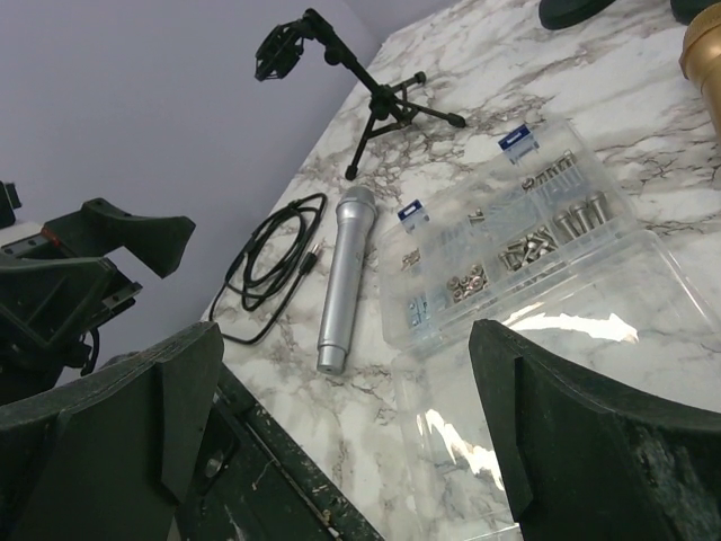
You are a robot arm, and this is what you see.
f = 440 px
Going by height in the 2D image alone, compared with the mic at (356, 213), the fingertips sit lower.
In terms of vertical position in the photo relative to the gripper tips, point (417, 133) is further up.
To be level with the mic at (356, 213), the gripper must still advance 0.306 m.
